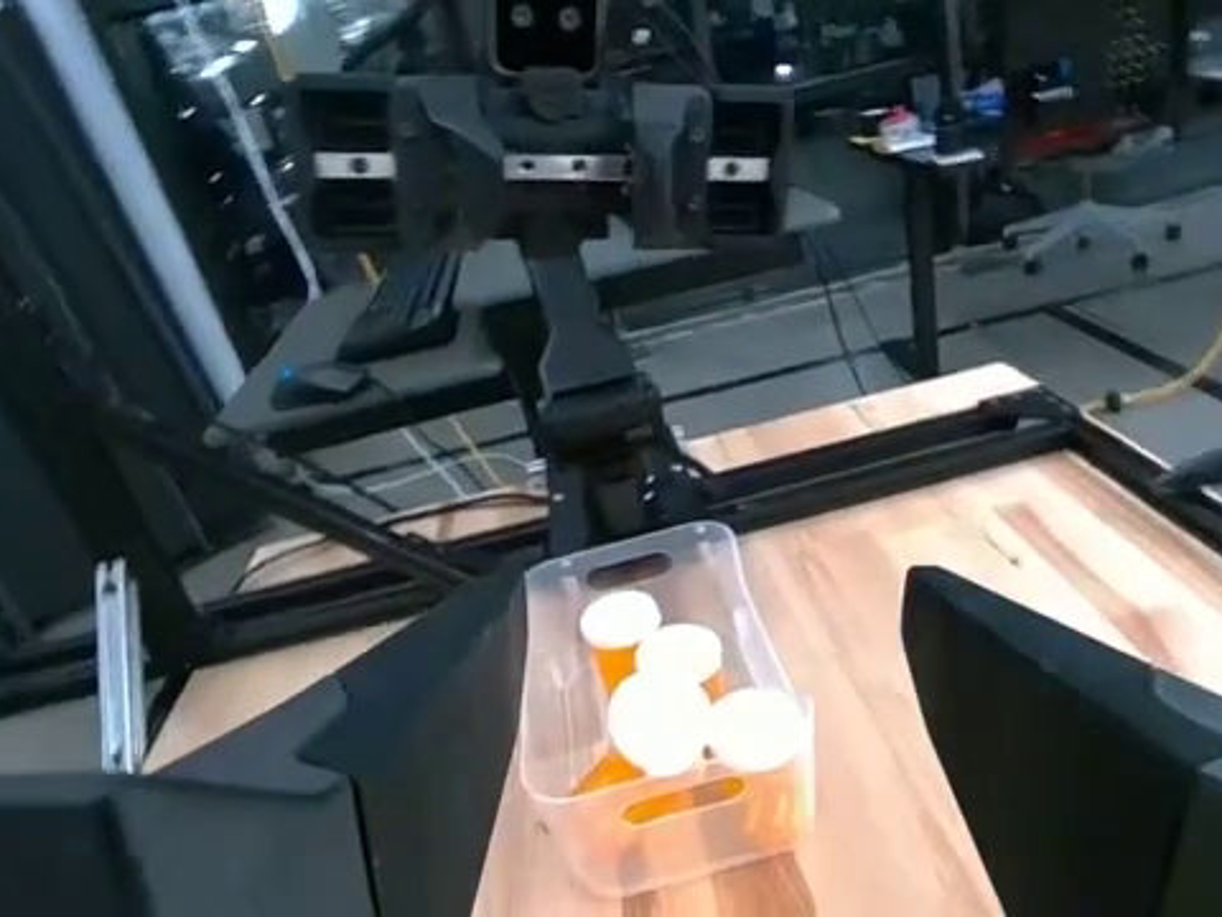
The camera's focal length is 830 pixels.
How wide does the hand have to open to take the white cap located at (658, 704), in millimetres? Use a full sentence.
Edge to edge, the white cap located at (658, 704) spans 46 mm.
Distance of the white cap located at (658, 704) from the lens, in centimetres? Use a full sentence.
The z-distance from the camera to the white cap located at (658, 704) is 36.9 cm.
